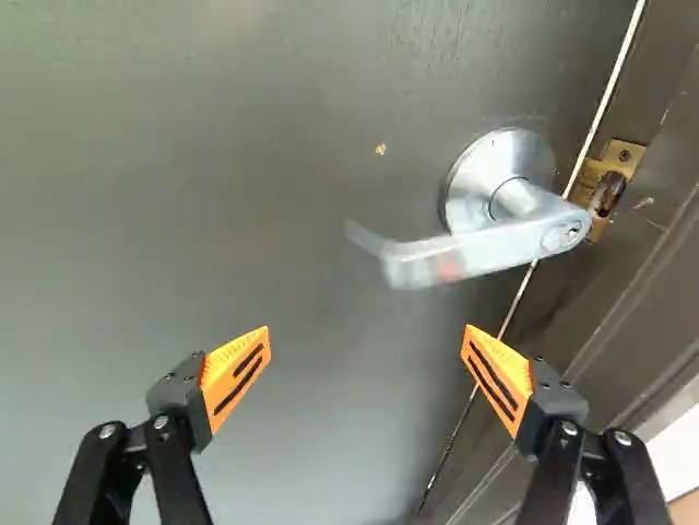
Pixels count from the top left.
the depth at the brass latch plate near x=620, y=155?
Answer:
15.7 cm
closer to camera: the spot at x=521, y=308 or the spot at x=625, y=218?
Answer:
The spot at x=625, y=218
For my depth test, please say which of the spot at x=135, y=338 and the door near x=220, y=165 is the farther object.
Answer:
The spot at x=135, y=338
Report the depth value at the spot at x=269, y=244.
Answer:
15.2 cm
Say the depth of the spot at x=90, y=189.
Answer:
12.3 cm
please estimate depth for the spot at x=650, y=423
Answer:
17.5 cm
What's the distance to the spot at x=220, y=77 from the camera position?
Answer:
10.8 cm
